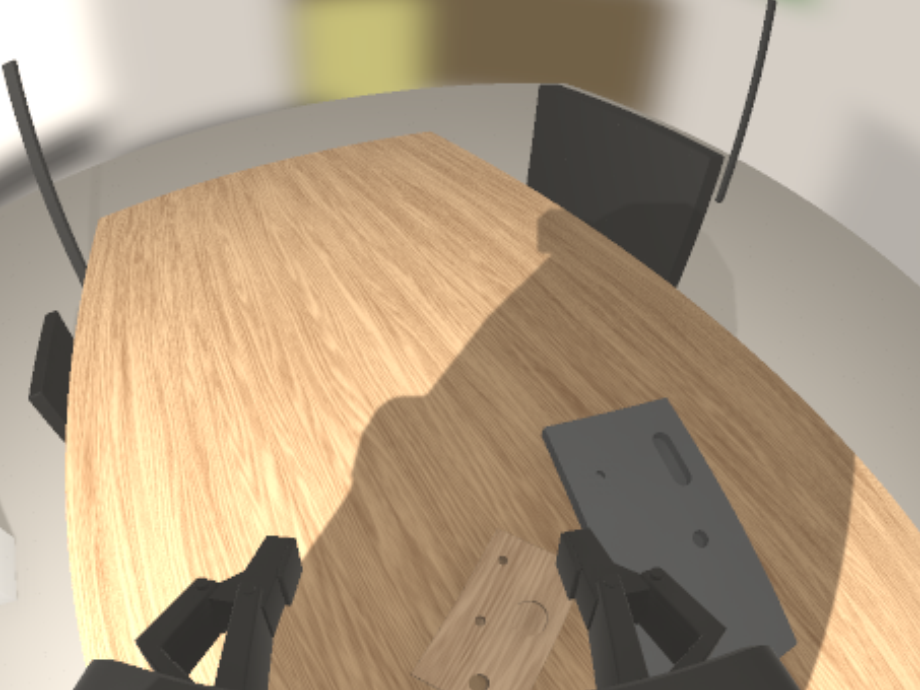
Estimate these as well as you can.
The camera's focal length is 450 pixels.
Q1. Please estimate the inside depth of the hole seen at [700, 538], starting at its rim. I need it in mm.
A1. 6 millimeters

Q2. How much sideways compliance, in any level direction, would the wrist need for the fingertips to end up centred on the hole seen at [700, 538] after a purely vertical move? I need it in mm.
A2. 167 millimeters

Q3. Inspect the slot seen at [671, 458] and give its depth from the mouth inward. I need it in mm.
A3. 7 millimeters

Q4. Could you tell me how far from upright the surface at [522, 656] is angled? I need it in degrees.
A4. 90°

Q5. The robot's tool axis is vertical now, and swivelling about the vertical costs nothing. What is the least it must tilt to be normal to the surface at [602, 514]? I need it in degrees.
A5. 0°

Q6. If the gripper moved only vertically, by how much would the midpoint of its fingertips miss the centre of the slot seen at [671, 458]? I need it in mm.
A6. 183 millimeters

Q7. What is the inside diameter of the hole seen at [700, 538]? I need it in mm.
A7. 12 millimeters

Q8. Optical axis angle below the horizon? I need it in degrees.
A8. 44°

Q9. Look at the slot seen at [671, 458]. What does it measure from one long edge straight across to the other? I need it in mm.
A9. 15 millimeters

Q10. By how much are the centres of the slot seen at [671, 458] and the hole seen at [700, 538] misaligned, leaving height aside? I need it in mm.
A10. 59 millimeters

